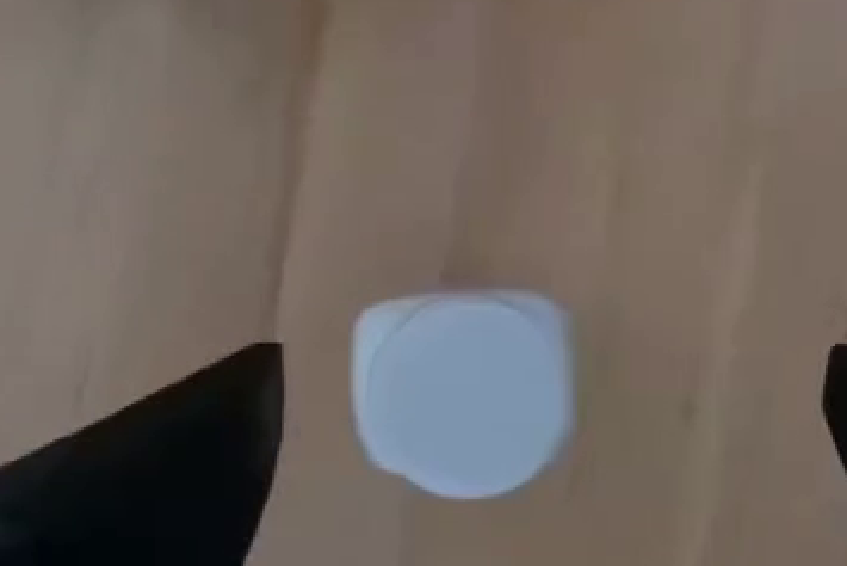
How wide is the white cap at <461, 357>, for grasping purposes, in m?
0.042
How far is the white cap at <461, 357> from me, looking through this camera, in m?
0.149
